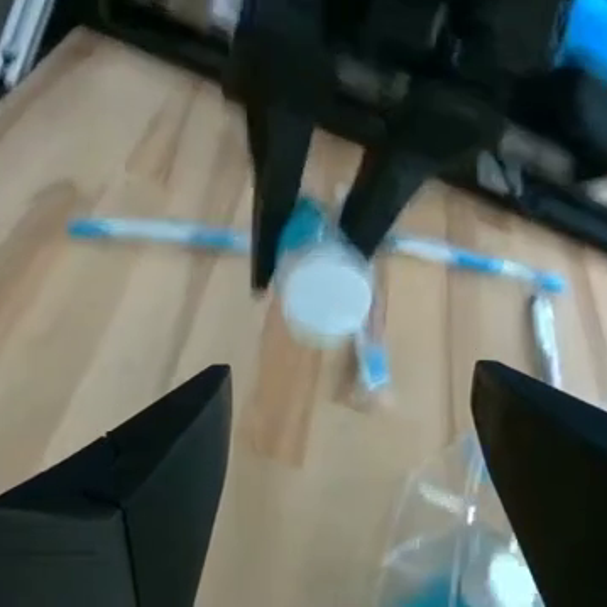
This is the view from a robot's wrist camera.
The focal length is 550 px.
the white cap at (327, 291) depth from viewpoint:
13 cm
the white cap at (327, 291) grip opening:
2 cm
